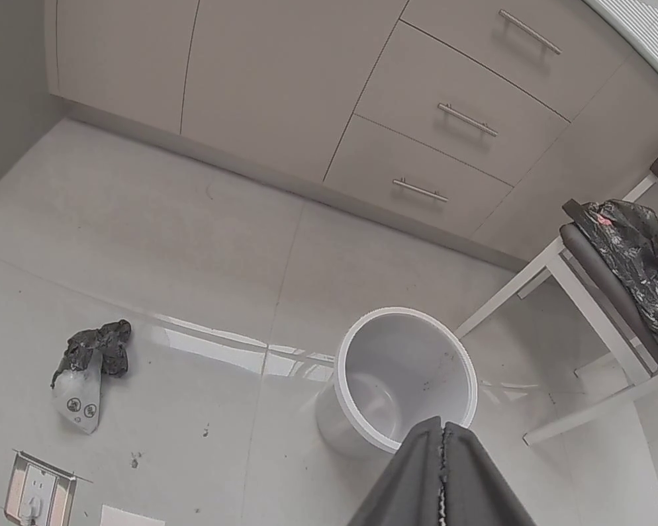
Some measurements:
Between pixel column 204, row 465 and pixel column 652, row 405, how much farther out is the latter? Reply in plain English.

247 millimetres behind.

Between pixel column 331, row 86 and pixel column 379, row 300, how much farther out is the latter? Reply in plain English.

189 millimetres behind.

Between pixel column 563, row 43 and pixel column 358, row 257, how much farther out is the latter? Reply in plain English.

446 millimetres behind.

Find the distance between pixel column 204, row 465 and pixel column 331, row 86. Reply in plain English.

Best guess: 748 millimetres.

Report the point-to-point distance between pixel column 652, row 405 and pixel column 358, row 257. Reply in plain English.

The distance is about 1175 millimetres.

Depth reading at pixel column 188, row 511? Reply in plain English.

Pixel column 188, row 511 sits about 500 millimetres away.

